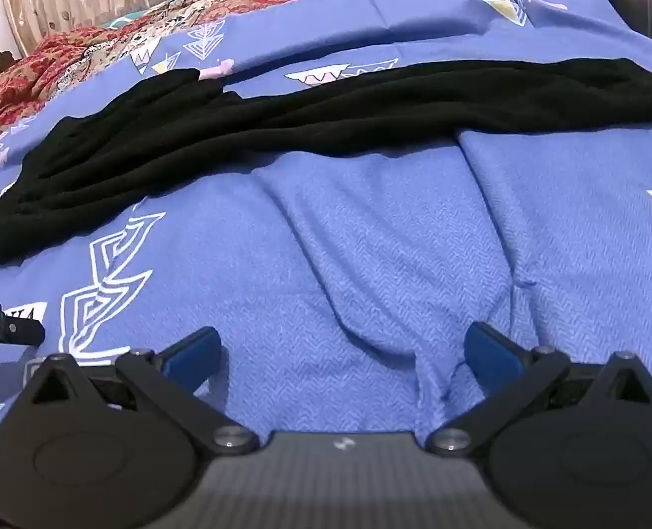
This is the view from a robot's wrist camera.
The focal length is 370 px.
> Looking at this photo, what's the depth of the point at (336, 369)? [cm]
15.5
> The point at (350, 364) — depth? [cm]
15.5
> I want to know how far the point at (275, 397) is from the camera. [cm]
15.2
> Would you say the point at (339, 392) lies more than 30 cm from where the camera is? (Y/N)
N
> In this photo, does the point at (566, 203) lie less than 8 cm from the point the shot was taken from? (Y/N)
N
